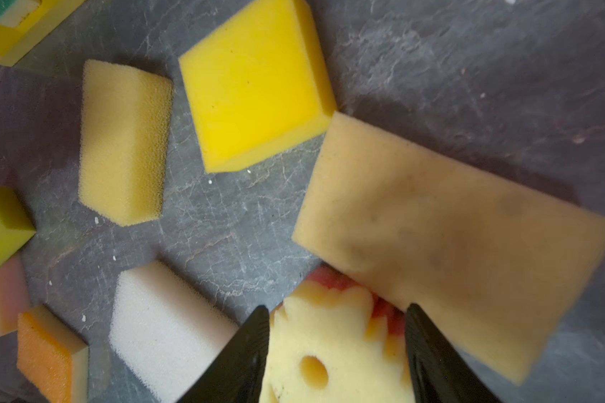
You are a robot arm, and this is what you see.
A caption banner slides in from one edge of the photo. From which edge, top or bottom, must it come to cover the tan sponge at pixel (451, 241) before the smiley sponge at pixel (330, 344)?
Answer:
Top
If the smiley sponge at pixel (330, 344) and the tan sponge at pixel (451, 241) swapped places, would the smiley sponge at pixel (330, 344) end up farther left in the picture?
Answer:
No
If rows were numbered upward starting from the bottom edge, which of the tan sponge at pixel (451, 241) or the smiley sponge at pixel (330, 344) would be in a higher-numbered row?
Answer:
The tan sponge
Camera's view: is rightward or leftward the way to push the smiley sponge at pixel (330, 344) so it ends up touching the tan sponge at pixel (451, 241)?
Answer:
Rightward
